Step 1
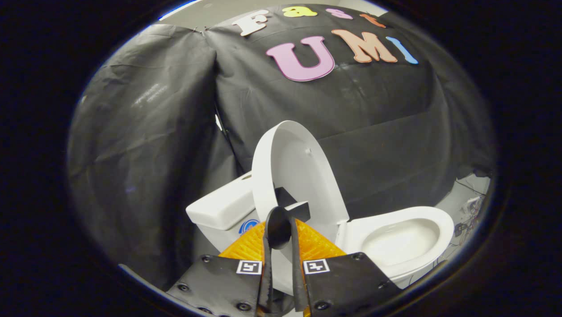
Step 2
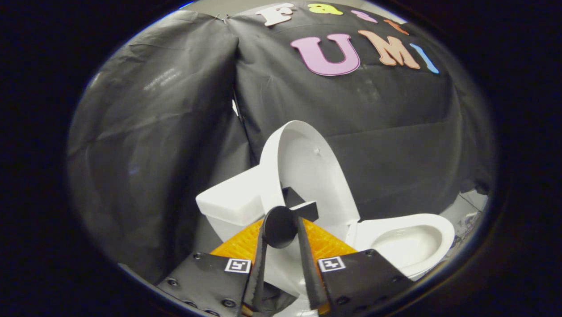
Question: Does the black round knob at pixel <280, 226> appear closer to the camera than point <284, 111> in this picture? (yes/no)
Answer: Yes.

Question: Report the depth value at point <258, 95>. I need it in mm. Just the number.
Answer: 603

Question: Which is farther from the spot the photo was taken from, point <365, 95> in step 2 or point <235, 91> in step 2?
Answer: point <235, 91> in step 2

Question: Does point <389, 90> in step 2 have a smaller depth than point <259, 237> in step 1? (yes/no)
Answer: No.

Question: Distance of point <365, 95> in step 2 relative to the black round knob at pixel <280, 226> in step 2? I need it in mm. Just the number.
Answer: 676

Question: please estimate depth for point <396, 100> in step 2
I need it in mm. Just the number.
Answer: 472

